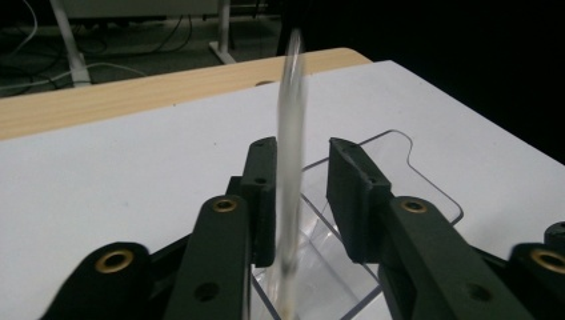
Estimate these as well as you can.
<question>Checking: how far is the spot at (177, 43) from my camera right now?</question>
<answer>about 1.713 m</answer>
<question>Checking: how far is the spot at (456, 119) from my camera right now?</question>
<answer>about 0.411 m</answer>
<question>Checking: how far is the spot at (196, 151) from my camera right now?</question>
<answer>about 0.279 m</answer>
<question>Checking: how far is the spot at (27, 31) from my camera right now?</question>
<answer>about 1.501 m</answer>
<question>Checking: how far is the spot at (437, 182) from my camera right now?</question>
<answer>about 0.310 m</answer>
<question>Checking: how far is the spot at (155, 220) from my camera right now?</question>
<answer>about 0.221 m</answer>
